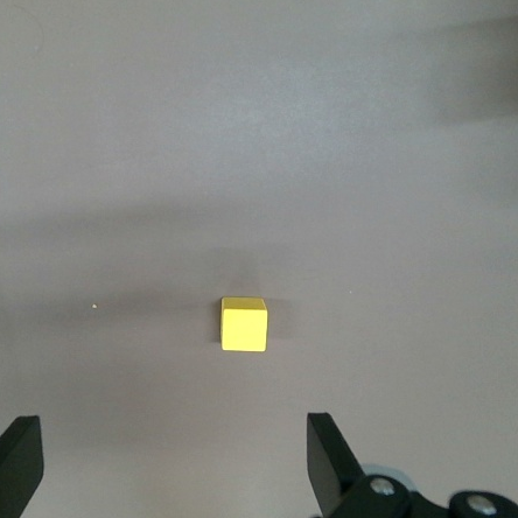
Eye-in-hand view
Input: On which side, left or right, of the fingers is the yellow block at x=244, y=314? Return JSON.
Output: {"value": "right"}
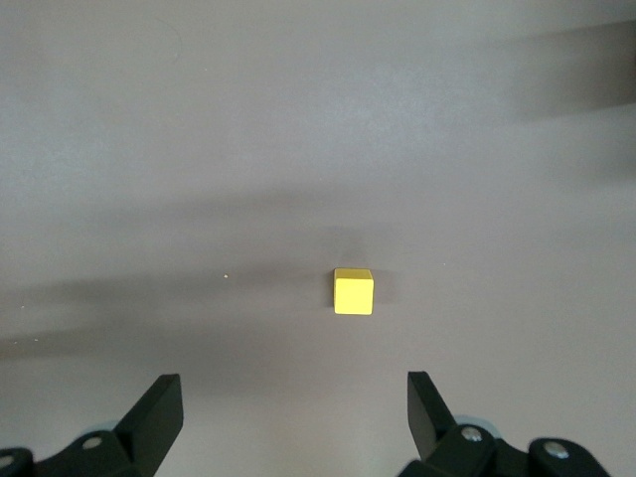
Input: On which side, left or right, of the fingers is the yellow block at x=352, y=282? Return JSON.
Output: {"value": "right"}
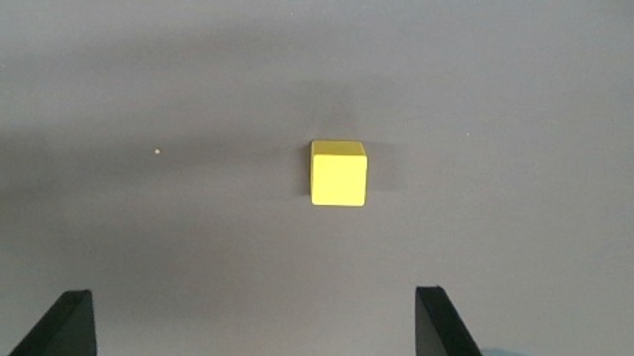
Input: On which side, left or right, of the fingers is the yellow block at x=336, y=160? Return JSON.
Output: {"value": "right"}
